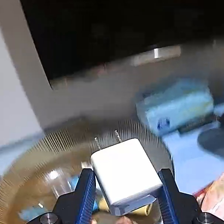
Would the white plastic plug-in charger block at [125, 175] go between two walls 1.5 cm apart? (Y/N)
N

